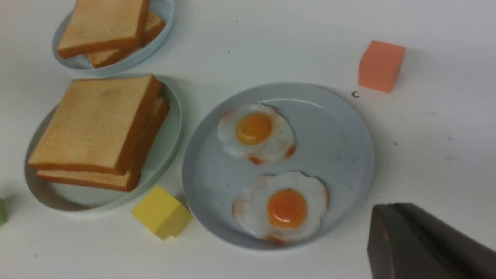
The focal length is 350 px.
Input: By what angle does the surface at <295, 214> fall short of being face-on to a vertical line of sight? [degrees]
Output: Approx. 10°.
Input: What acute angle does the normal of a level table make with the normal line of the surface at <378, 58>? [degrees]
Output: Approx. 1°.
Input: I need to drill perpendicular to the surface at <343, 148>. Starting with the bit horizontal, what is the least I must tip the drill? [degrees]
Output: Approx. 88°.
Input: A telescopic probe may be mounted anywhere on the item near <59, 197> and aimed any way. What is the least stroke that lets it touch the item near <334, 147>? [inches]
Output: Approx. 0.6 inches.
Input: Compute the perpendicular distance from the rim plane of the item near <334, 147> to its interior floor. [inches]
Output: Approx. 0.6 inches.
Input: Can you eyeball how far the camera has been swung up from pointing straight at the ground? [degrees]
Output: Approx. 35°.
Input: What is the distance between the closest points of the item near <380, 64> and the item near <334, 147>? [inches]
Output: Approx. 1.3 inches.
